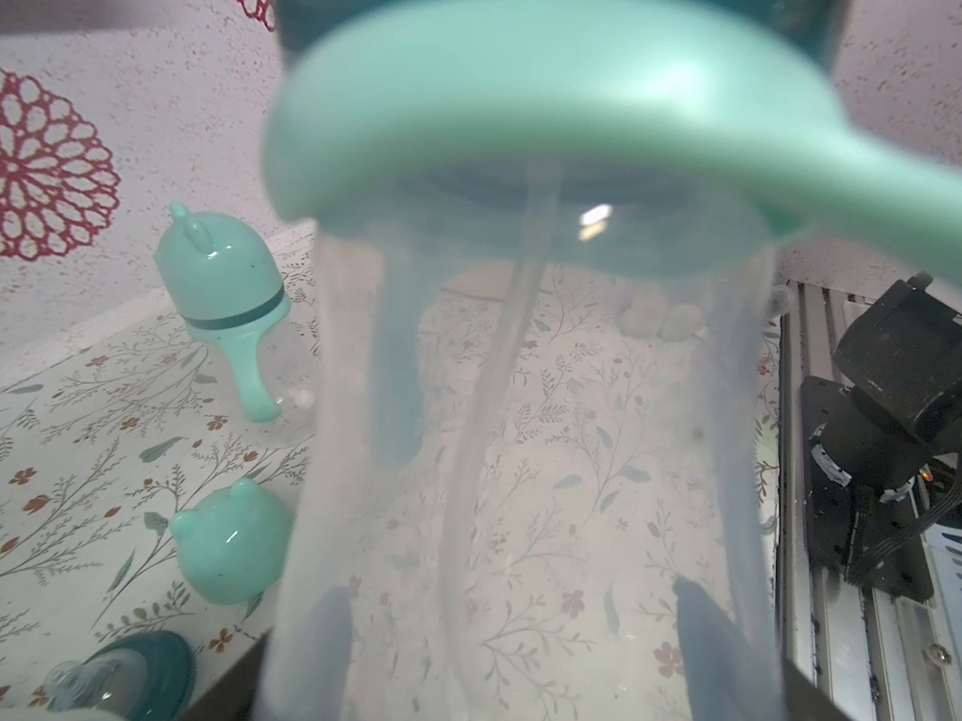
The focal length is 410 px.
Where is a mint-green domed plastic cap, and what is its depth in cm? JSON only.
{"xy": [217, 269], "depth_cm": 26.1}
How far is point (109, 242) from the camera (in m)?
0.478
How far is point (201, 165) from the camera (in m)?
0.537
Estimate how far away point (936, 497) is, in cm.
30.6
